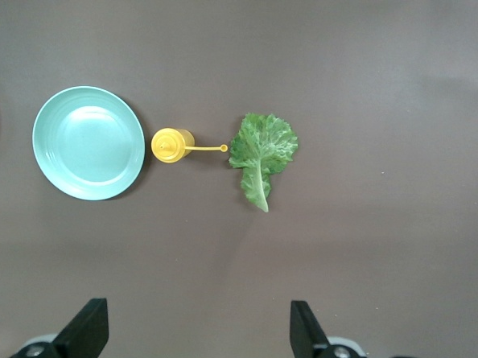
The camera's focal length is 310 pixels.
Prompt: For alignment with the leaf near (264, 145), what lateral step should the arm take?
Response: right: 3.5 in

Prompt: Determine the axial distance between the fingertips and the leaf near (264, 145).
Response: around 15.8 in

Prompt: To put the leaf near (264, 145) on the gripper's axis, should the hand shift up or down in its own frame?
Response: up

